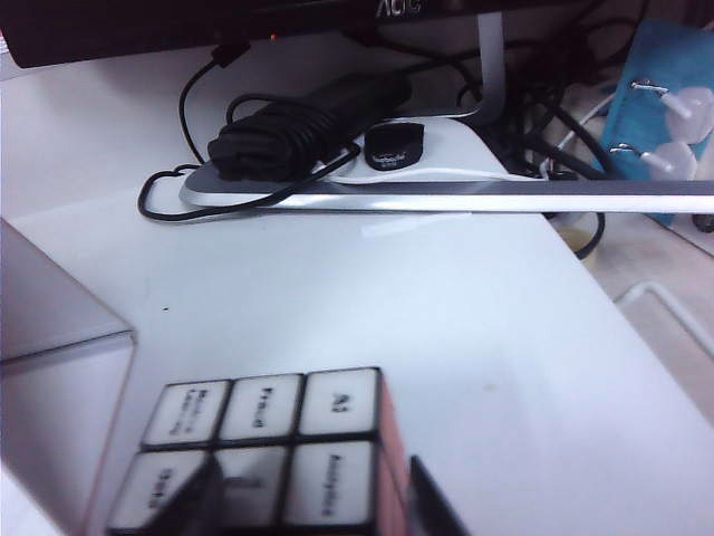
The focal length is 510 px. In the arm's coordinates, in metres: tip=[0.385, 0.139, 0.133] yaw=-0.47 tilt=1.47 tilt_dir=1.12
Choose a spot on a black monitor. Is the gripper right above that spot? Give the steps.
Black monitor: at (46, 32)
Spot straight below the gripper: (321, 474)
Gap right in the image ≈ -0.193 m
Gap up in the image ≈ 0.292 m
Image right, in the arm's axes = (cos(yaw), sin(yaw)) = (cos(-0.47), sin(-0.47)) = (0.892, -0.453)
Image up, in the arm's axes = (-sin(yaw), cos(yaw)) = (0.453, 0.892)
Move = gap right * image right + gap up * image up = -0.193 * (0.892, -0.453) + 0.292 * (0.453, 0.892) = (-0.040, 0.348) m
Target = tip + move = (0.385, 0.139) + (-0.040, 0.348) = (0.345, 0.487) m
Distance to move = sqrt((-0.040)^2 + 0.348^2) = 0.350 m
Lined up (within 0.02 m)? 0.350 >= 0.02, so no
